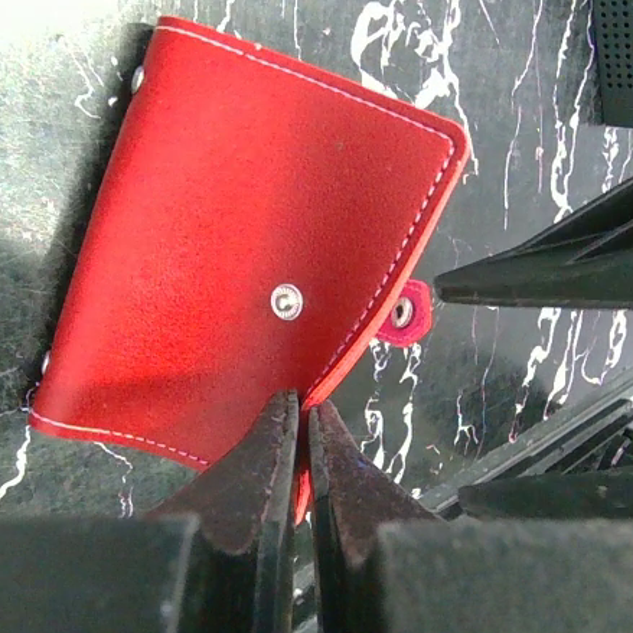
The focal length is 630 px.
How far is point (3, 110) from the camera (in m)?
0.14
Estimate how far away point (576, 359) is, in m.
0.39
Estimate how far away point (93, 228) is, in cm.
15.1
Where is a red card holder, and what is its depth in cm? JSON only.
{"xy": [283, 173], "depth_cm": 14.6}
